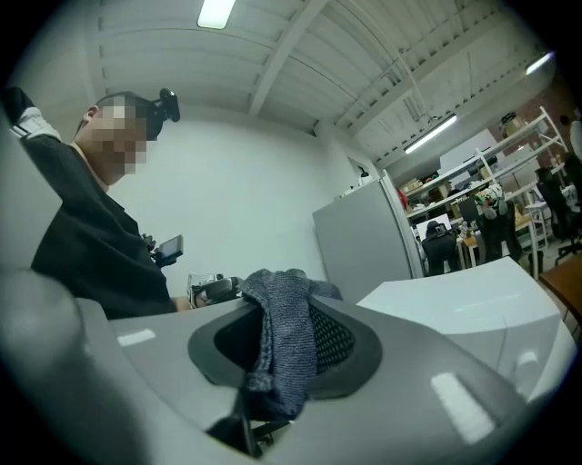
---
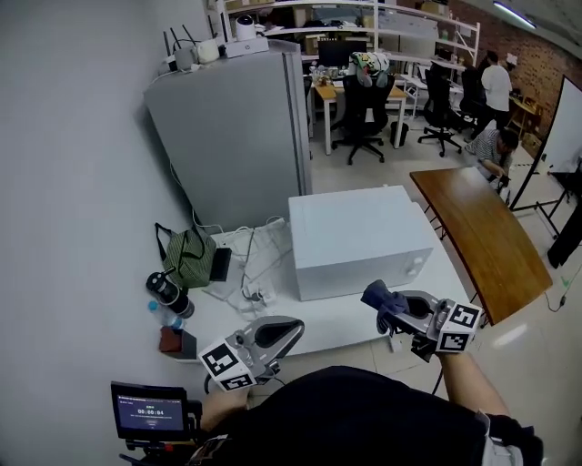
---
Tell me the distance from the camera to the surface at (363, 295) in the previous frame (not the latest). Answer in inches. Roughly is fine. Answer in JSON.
{"answer_in": 27}

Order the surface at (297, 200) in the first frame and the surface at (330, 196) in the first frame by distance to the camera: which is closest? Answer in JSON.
{"answer": "surface at (297, 200) in the first frame"}

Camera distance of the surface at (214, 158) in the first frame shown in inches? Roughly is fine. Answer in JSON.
{"answer_in": 33}

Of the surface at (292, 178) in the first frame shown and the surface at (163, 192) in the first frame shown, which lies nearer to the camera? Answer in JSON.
{"answer": "surface at (163, 192) in the first frame shown"}

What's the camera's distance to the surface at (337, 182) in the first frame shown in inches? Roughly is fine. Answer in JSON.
{"answer_in": 55}

